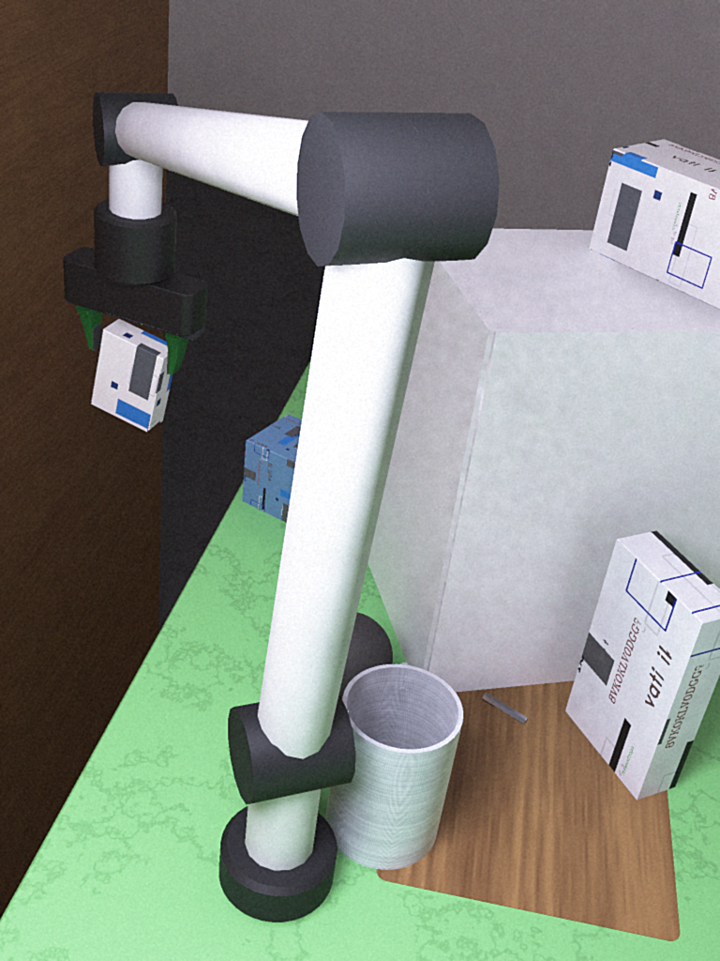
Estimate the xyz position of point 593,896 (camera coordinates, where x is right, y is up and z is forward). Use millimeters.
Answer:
(160, -284, 763)

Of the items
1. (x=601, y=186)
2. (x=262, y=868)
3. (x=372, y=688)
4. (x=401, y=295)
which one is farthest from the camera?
(x=601, y=186)

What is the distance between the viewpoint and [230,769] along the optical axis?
2.691 feet

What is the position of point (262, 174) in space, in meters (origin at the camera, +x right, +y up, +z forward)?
(-0.046, 0.147, 0.535)

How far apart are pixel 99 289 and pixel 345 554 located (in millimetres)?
558

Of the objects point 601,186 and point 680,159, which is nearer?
point 680,159

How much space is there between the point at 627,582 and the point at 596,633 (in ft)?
0.208

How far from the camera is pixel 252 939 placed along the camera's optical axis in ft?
2.321

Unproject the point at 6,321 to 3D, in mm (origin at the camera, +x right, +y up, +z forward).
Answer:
(-386, 173, 1218)

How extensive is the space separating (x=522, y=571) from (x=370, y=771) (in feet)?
0.710

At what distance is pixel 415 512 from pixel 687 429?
0.721ft

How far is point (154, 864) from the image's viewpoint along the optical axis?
29.34 inches

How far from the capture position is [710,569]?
0.903 meters

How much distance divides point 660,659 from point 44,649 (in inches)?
39.37

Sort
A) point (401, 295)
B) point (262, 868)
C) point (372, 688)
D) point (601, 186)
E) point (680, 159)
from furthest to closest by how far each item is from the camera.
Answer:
point (601, 186) → point (680, 159) → point (372, 688) → point (262, 868) → point (401, 295)

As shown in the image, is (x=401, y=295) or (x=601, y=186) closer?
(x=401, y=295)

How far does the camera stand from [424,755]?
27.68 inches

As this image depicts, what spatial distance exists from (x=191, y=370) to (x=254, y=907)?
8.031ft

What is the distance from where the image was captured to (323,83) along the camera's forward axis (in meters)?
3.827

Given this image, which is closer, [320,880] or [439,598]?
[320,880]

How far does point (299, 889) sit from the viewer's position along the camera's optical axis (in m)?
0.704

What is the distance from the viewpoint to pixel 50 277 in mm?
1307

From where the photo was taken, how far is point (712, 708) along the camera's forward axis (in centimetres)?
93.2
